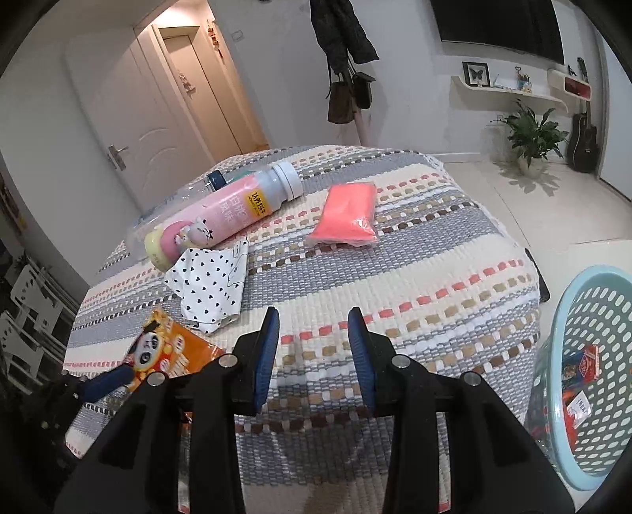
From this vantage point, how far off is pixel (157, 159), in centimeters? 150.6 centimeters from the camera.
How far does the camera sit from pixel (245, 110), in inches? Its depth is about 109.3 inches.
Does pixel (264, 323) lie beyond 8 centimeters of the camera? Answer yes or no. Yes
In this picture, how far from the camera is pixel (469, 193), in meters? The depth is 1.241 meters.
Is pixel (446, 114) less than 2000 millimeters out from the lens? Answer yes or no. Yes
